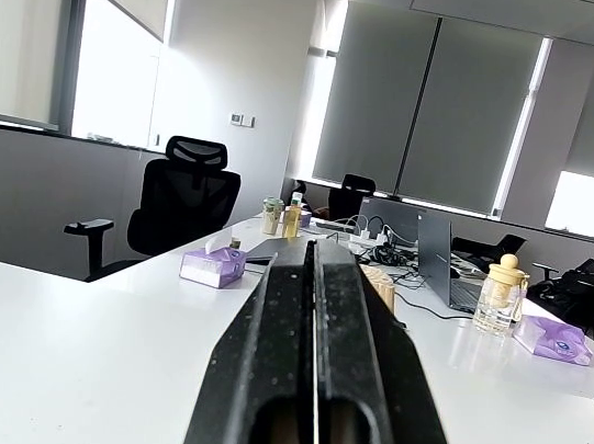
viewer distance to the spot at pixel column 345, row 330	61 millimetres
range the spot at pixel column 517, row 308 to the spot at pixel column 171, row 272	785 millimetres
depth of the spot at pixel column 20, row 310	474 millimetres
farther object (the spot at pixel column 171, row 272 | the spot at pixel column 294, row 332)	the spot at pixel column 171, row 272
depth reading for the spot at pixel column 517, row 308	750 millimetres
